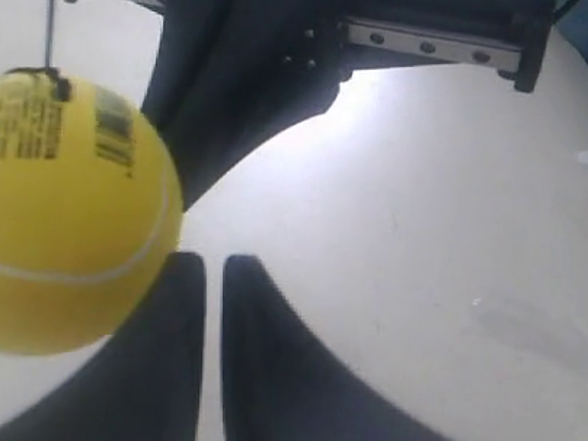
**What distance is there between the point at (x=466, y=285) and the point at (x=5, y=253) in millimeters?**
310

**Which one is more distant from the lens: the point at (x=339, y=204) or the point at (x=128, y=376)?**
point at (x=339, y=204)

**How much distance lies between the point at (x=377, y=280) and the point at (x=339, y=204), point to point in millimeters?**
60

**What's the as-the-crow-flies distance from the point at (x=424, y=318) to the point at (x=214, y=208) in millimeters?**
123

